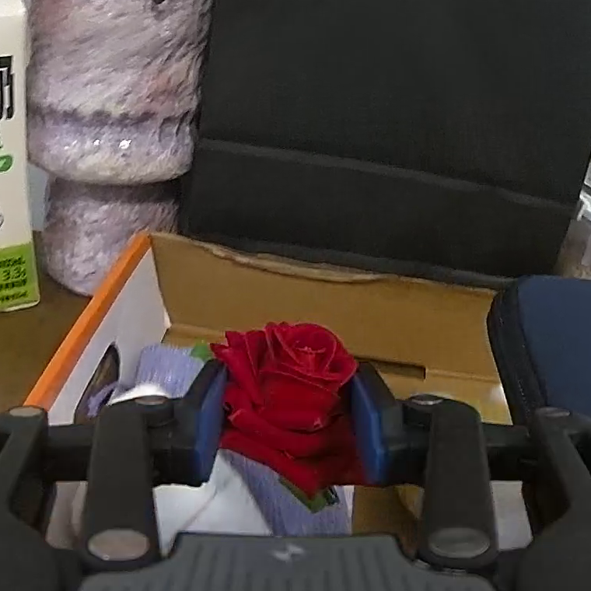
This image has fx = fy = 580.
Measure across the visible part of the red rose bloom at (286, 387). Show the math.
Physical size ≈ 4.2 cm
Edge pixels: (281, 323), (296, 486)
Apparent size = √((296 − 281)² + (486 − 323)²) = 164 px
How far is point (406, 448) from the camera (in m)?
0.10
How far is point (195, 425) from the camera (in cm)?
10.2
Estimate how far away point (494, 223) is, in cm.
36.1
